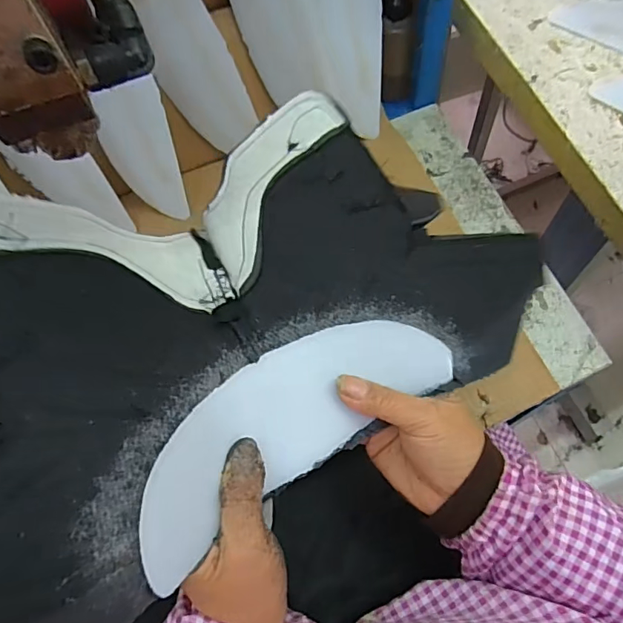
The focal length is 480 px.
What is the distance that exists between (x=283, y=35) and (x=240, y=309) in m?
0.327

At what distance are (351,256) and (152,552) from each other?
0.635ft

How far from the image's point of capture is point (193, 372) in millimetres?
270

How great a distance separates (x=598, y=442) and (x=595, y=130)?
0.819 metres

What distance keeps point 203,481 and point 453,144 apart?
19.07 inches

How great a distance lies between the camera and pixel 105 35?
192mm

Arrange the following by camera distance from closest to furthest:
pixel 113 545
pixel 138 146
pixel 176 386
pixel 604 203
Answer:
pixel 113 545, pixel 176 386, pixel 604 203, pixel 138 146

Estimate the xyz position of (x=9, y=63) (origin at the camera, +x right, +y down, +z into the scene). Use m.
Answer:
(-0.088, -0.072, 0.171)

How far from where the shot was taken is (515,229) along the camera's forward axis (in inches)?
20.33

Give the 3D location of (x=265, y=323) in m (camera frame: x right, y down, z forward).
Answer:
(-0.026, 0.010, 0.298)

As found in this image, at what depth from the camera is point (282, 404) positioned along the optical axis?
28.9 centimetres

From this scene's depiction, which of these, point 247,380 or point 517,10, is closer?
point 247,380

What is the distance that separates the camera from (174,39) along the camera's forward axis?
1.570 ft

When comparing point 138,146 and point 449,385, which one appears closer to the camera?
point 449,385

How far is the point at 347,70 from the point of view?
53.1cm

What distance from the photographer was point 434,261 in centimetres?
30.1

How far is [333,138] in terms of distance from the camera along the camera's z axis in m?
0.312

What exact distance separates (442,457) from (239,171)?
0.209 metres

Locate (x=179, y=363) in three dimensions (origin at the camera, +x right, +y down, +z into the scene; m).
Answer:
(-0.068, 0.031, 0.268)

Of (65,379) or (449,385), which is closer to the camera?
(65,379)

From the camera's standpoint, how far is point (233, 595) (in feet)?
0.789

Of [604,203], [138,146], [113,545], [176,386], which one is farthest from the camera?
[138,146]

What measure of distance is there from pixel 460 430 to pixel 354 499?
5.59 inches
